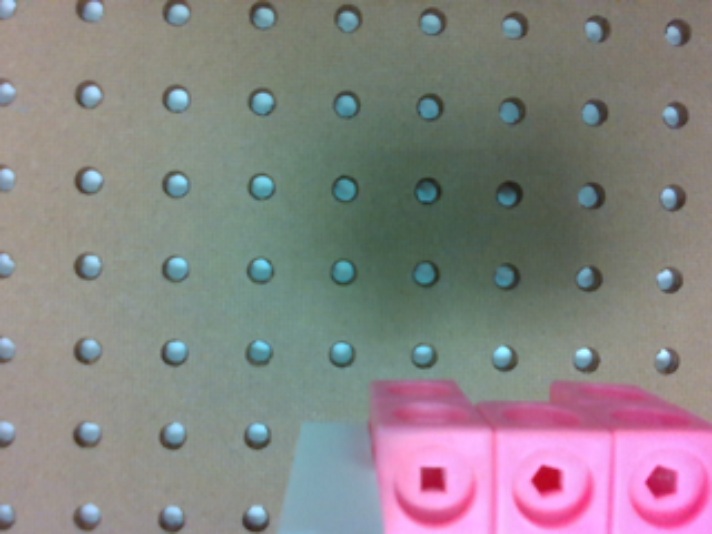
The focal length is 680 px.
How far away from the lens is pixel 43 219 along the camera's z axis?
19.6 centimetres

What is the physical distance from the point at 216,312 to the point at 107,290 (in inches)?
1.24

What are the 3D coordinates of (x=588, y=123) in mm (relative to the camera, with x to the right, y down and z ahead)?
(69, -42, 205)

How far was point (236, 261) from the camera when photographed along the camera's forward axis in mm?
199

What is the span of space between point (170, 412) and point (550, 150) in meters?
0.14

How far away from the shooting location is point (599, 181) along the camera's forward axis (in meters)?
0.20

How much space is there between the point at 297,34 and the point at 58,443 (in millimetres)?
137

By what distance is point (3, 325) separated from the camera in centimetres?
19.7

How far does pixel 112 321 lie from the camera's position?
198mm

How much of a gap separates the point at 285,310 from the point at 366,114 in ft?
0.20

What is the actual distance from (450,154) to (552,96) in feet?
0.11

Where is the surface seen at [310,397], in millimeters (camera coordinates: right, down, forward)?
(-14, 39, 202)

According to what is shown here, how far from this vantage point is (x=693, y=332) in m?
0.21

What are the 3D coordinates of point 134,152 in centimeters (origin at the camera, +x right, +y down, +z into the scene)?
(-6.4, -3.3, 19.7)

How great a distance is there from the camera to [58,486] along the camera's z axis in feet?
0.65

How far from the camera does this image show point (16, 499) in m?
0.20

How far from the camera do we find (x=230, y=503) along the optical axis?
0.20 m
